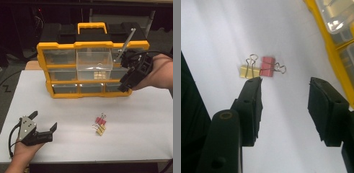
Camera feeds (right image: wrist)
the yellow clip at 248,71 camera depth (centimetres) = 34
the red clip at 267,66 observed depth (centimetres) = 34
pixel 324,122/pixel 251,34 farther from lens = pixel 251,34
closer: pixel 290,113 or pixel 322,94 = pixel 322,94
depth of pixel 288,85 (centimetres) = 35
